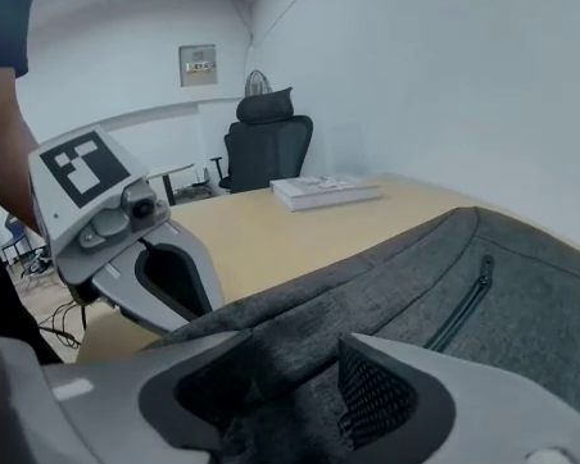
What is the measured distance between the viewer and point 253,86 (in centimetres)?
121.0

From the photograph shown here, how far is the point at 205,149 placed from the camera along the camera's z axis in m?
2.30

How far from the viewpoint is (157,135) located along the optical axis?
1.98 meters

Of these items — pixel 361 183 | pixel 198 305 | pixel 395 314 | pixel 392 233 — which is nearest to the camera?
pixel 395 314

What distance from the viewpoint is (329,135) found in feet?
3.81

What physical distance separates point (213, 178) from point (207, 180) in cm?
8.8

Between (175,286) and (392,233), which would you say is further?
(392,233)

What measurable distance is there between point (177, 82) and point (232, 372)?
2.88m

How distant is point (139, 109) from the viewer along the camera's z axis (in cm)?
174.5

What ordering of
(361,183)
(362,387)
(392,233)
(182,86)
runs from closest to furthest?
(362,387), (392,233), (361,183), (182,86)

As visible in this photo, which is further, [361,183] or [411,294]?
[361,183]

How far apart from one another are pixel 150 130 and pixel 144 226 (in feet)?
8.81

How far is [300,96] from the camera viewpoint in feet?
4.29

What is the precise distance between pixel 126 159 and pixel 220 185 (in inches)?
87.56

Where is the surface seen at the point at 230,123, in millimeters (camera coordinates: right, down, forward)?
(-779, -1414, 2293)

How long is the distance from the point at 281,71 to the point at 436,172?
158.5 centimetres

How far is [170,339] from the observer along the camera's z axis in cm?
10.9

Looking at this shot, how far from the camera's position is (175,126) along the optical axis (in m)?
2.04

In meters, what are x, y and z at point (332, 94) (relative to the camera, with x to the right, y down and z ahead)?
(0.255, -0.837, 1.019)

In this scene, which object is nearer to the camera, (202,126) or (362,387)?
(362,387)

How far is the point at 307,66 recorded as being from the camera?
113.5 cm

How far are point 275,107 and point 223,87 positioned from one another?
1.93 metres

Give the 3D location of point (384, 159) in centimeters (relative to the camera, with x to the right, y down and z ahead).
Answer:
(45.2, -35.3, 84.8)
